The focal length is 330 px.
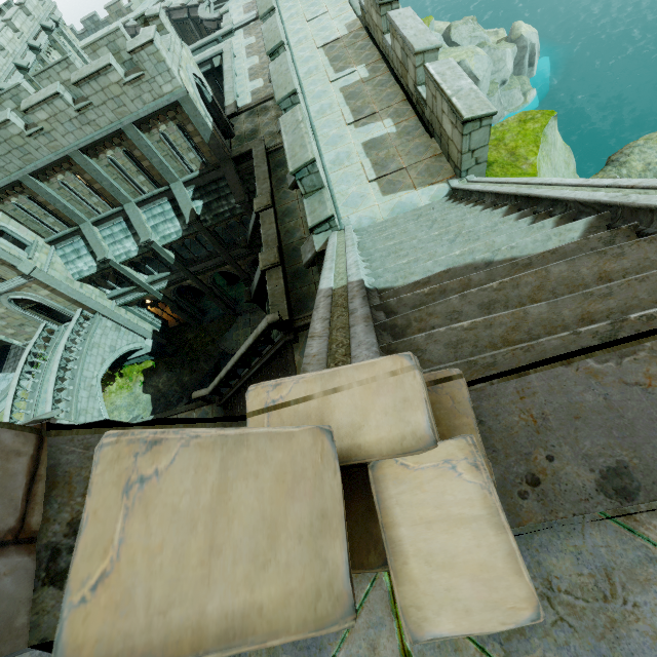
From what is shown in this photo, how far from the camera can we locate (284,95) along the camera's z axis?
8.51 m

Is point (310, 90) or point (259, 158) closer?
point (310, 90)

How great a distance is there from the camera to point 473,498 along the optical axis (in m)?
0.97

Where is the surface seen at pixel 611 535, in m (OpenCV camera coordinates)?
(1.00, 0.73, 1.16)

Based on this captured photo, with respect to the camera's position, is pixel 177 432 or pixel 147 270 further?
pixel 147 270

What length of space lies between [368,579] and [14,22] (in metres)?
39.1

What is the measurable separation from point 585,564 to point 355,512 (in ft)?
2.70

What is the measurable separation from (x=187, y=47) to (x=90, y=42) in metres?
4.31

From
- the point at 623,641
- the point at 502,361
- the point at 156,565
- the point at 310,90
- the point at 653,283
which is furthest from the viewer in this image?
the point at 310,90

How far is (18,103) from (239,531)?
2571cm

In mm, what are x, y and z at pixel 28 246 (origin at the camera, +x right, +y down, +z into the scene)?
(-17953, -4879, 19641)

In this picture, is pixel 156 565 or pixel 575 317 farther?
pixel 575 317

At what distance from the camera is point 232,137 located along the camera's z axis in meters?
20.1

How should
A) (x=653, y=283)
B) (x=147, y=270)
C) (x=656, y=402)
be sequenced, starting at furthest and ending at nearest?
(x=147, y=270)
(x=653, y=283)
(x=656, y=402)

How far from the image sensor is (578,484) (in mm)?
1233

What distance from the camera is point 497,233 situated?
3807 mm

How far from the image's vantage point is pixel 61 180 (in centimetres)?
1753

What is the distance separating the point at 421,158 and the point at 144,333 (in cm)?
2508

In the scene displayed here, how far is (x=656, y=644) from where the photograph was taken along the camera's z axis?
103 cm

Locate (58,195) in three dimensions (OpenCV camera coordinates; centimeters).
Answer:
(-1498, -736, 1819)

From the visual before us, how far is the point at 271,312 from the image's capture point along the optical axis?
12398mm

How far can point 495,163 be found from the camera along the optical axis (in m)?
7.66

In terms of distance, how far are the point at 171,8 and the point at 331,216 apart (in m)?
47.3
